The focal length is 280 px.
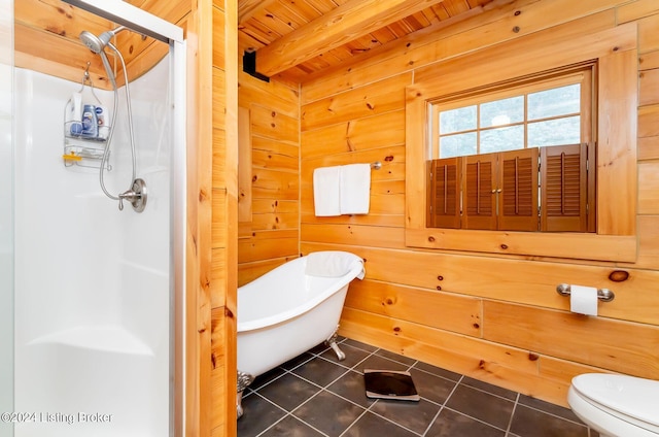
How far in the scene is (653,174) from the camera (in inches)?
52.5

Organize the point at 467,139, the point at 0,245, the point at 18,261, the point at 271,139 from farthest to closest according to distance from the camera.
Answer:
1. the point at 271,139
2. the point at 467,139
3. the point at 18,261
4. the point at 0,245

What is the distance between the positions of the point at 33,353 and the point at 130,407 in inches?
25.5

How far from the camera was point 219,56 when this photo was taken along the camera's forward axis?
39.5 inches

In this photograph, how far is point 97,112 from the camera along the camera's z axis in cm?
159

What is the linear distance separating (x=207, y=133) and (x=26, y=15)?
1470 millimetres

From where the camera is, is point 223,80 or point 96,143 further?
point 96,143

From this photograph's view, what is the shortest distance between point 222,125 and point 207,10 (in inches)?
14.7

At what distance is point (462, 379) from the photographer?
5.84ft

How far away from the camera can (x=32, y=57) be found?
4.86 feet

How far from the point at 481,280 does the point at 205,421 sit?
5.33ft

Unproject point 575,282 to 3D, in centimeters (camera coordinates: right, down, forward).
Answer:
(130, 34, 150)

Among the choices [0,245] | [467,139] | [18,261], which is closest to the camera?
[0,245]

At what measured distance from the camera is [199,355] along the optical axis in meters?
0.98

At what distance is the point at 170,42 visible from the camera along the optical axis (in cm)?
100

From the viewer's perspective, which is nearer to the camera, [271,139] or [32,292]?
[32,292]

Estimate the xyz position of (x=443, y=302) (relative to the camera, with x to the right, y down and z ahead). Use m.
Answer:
(0.77, 0.57, 1.92)

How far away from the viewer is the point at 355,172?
2.29 m

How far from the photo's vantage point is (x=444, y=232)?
191 centimetres

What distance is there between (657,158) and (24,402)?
10.3 ft

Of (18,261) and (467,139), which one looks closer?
(18,261)

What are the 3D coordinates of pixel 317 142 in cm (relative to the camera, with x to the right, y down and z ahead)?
(-11, -70, 262)

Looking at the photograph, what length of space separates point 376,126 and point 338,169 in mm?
457
